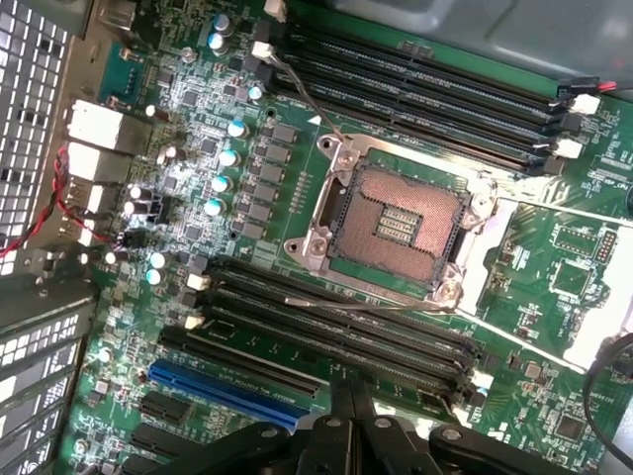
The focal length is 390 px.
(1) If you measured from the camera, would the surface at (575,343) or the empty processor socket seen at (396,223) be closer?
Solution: Looks like the surface at (575,343).
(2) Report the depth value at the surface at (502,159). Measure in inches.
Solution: 7.5 inches or so.
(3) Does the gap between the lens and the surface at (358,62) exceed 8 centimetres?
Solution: Yes.
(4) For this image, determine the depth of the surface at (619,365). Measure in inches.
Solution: The surface at (619,365) sits about 7.8 inches away.
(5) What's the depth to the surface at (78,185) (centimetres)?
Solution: Maybe 19.5 centimetres.
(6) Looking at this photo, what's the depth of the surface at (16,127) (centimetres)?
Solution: I'd say 15.7 centimetres.
